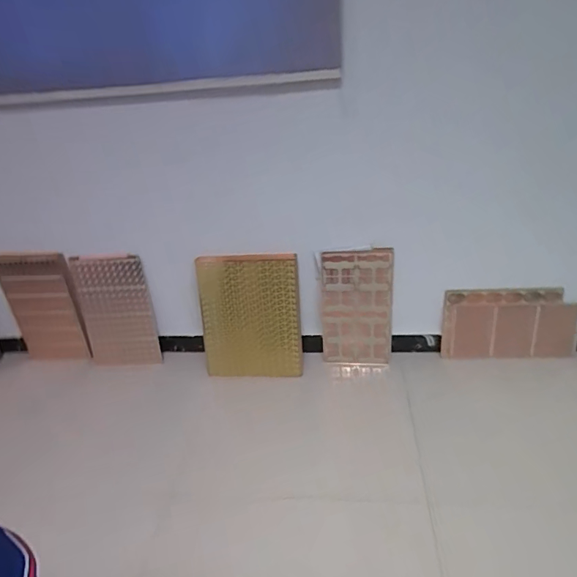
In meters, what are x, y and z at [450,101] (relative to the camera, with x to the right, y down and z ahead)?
(0.525, -0.605, 1.359)

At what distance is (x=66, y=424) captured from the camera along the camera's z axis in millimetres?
1852

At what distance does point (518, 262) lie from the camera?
1544 millimetres

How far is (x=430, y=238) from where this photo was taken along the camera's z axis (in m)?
1.569

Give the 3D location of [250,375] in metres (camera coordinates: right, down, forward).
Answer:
(-0.164, 0.370, 1.766)

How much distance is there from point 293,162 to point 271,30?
1.868ft

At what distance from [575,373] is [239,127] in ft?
5.202

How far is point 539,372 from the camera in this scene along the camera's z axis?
1618 millimetres

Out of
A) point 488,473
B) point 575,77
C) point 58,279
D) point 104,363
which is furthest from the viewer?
point 104,363

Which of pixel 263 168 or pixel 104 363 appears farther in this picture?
pixel 104 363

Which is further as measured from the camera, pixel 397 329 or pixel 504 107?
pixel 397 329

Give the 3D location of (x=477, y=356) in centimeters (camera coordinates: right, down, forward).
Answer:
(76.9, 27.6, 168.0)

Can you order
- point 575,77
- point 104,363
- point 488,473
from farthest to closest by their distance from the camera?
point 104,363 > point 488,473 > point 575,77

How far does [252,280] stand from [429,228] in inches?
27.53

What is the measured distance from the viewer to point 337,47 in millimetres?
1196

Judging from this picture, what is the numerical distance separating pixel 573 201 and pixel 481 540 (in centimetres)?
120.1

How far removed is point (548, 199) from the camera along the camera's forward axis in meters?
1.412

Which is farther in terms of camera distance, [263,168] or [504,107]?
[263,168]

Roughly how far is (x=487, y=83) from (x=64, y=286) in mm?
1685

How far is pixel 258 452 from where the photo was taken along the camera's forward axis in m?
1.672

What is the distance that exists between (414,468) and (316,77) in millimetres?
1413

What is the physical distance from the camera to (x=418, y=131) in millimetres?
1423

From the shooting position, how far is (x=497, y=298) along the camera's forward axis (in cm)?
159.3
